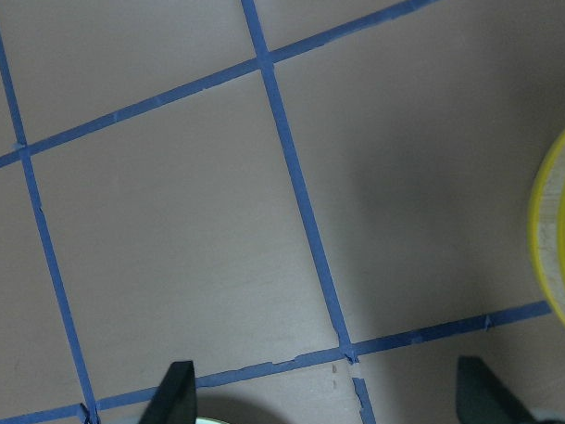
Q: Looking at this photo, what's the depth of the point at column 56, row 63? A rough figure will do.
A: Its depth is about 393 millimeters.
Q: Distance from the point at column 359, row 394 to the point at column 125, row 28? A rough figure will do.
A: 362 millimeters or so.
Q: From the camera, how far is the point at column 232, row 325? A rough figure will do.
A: Looks like 357 millimeters.
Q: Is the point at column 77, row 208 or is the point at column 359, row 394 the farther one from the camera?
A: It's the point at column 77, row 208.
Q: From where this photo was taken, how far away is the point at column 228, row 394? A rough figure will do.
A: Its depth is about 359 millimeters.
